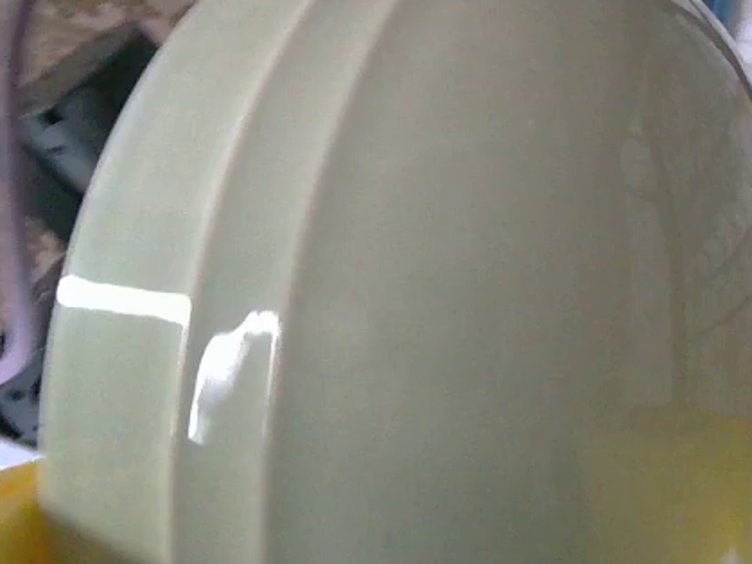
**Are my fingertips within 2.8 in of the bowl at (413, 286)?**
Yes.

